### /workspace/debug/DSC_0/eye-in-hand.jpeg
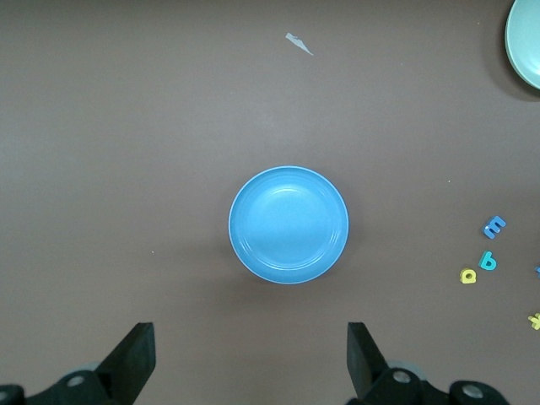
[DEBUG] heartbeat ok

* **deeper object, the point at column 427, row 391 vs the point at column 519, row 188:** The point at column 519, row 188.
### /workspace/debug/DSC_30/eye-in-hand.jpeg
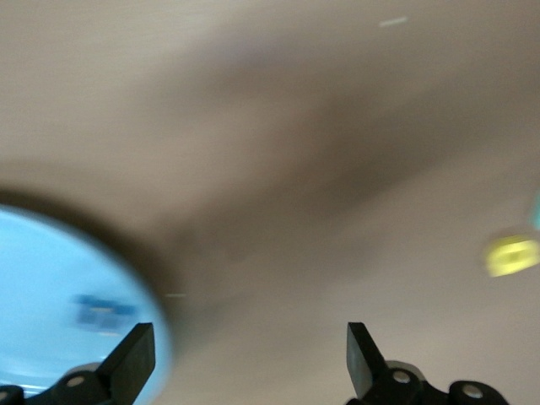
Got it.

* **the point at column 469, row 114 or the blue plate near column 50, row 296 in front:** The point at column 469, row 114.
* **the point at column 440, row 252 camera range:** 22.1 centimeters.
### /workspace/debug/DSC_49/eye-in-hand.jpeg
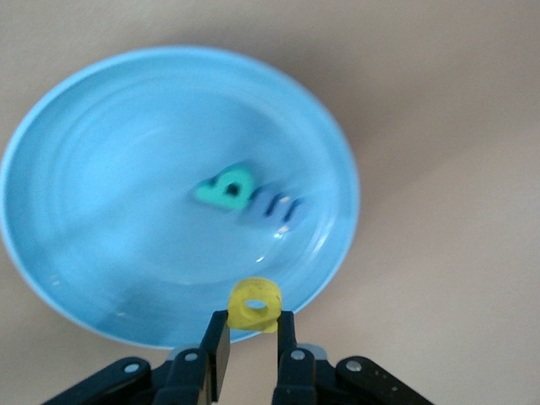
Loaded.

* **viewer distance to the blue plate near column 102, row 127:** 17.2 centimeters.
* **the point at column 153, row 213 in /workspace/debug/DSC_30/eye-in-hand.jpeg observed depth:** 19.8 centimeters.
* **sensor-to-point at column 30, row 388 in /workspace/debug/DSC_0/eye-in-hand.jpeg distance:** 59.6 centimeters.
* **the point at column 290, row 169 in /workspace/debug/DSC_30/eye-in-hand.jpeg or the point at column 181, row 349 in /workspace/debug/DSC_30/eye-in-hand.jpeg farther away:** The point at column 181, row 349 in /workspace/debug/DSC_30/eye-in-hand.jpeg.
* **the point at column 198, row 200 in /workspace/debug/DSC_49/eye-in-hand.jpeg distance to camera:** 20.6 centimeters.
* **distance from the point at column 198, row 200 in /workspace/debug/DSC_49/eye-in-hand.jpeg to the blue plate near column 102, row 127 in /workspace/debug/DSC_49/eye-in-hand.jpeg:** 6.7 centimeters.
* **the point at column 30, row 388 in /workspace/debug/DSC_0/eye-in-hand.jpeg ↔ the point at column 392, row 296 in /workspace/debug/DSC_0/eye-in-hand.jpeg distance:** 67.9 centimeters.
